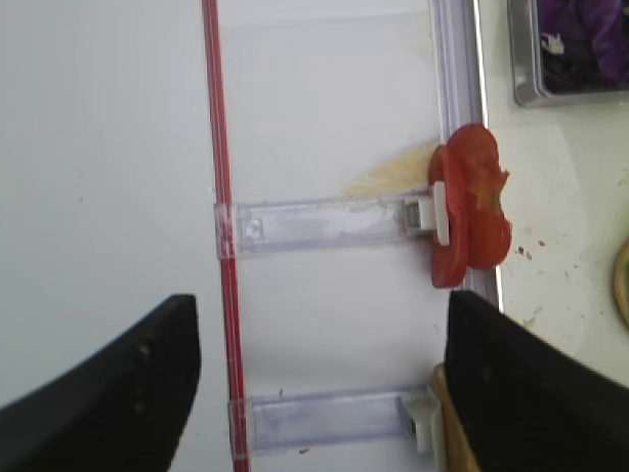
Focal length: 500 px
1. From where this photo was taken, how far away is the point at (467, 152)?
around 31.7 centimetres
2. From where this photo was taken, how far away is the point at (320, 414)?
around 36.2 centimetres
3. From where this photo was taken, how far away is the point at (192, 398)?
around 11.4 centimetres
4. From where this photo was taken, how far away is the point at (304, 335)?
around 36.0 centimetres
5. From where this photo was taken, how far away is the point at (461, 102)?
around 35.7 centimetres
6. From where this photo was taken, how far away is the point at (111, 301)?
around 35.8 centimetres
